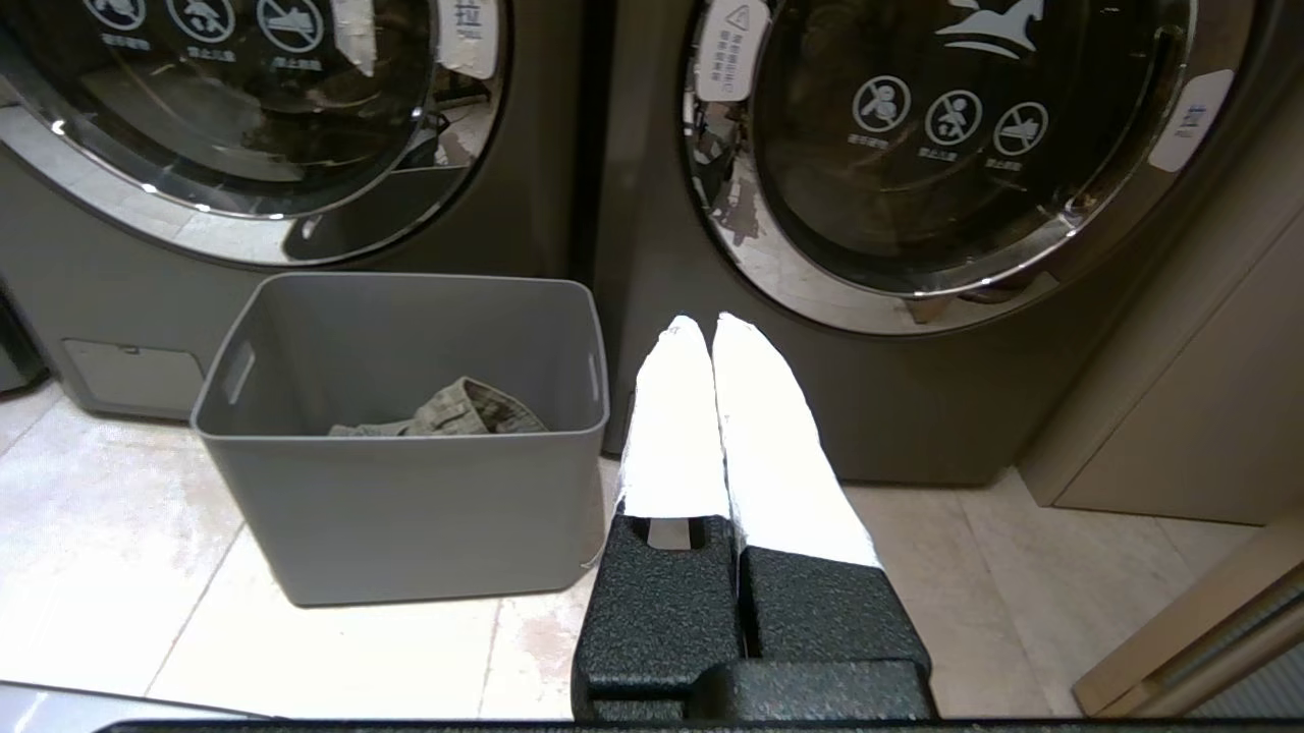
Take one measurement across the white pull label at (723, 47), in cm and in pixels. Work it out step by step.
Actual span ≈ 5.5 cm
Endpoints: (698, 41), (756, 57)
Span in pixels = √((756 - 698)² + (57 - 41)²) = 60 px
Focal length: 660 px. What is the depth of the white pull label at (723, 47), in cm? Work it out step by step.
Depth = focal length × actual span / span in pixels = 660 × 5.5 / 60 = 60.5 cm
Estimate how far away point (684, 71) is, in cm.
62.5
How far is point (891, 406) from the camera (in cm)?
89.5
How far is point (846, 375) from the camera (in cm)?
85.7
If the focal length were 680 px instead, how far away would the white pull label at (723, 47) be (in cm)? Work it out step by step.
Depth = focal length × actual span / span in pixels = 680 × 5.5 / 60 = 62.3 cm
